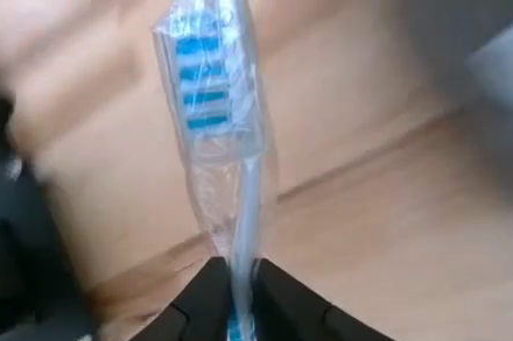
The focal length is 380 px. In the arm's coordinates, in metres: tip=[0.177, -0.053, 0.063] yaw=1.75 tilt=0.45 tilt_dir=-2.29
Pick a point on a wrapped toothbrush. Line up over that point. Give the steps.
Wrapped toothbrush: pixel (212, 105)
Going straight down, the gripper lands at: (275, 251)
Offset right in the image ≈ -0.007 m
Offset up in the image ≈ 0.050 m
Image right, in the arm's axes = (cos(yaw), sin(yaw)) = (cos(1.75), sin(1.75)) = (-0.178, 0.984)
Image up, in the arm's axes = (-sin(yaw), cos(yaw)) = (-0.984, -0.178)
Move = offset right × image right + offset up × image up = -0.007 × (-0.178, 0.984) + 0.050 × (-0.984, -0.178) = (-0.048, -0.016) m
Target = tip + move = (0.177, -0.053) + (-0.048, -0.016) = (0.129, -0.069) m
Length of the move = √((-0.048)² + (-0.016)²) = 0.051 m
Lined up before moving (within 0.02 m)? 0.051 ≥ 0.02, so no
